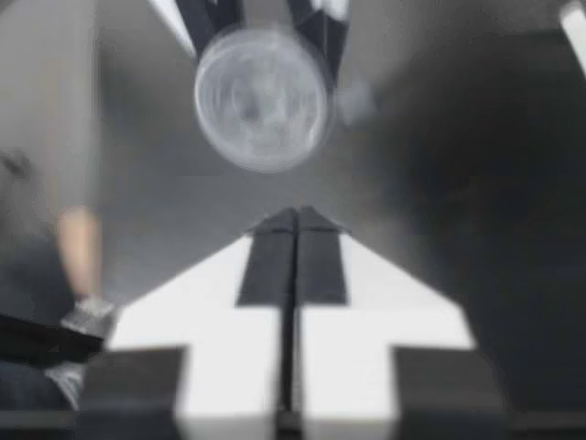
Depth estimate for the spot at pixel 357,77, please. A rough figure will do.

About 0.31 m from the camera.

How much more distant than the spot at pixel 174,156 is the spot at pixel 49,216? A rough figure will do.

About 0.07 m further away.

From the camera's point of view, which is nearer: the spot at pixel 447,228 or the spot at pixel 389,66?

The spot at pixel 447,228 is closer.

